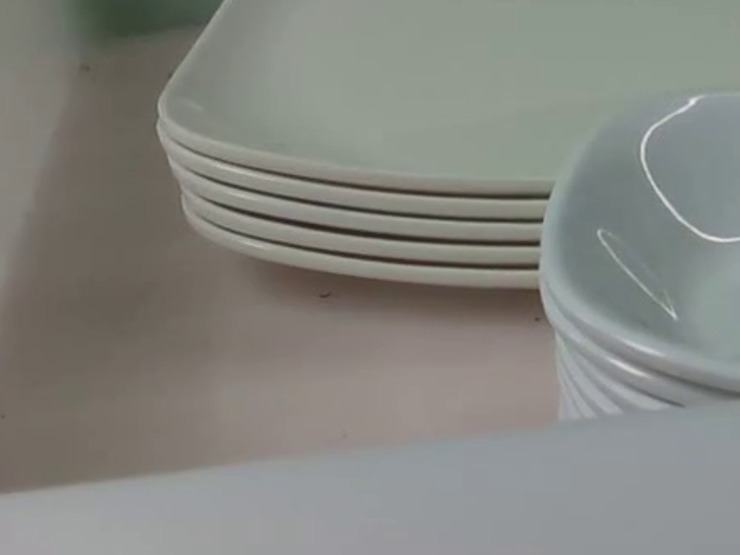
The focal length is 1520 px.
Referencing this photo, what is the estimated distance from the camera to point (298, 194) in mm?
407

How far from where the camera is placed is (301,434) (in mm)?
388

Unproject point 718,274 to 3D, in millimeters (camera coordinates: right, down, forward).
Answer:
(74, 0, 316)

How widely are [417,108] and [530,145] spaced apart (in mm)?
40

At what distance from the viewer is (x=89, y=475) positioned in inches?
15.14

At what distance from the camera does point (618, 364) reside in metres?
0.27

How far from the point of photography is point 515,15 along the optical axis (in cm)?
50.2

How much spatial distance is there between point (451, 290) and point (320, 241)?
0.04 meters

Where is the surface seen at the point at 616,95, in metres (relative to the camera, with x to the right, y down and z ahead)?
(0.075, -0.056, 0.458)

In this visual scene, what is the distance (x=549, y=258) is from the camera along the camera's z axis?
29.0 centimetres

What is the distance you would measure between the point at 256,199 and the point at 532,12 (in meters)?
0.14

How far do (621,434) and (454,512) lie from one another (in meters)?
0.02

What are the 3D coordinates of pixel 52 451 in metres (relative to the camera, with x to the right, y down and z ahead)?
(-0.079, 0.044, 0.395)

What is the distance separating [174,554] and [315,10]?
1.236 ft

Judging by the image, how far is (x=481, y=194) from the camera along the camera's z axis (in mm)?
394

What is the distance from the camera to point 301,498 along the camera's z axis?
15.1 cm

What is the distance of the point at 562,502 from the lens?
14.6cm

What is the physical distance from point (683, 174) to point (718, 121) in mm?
18
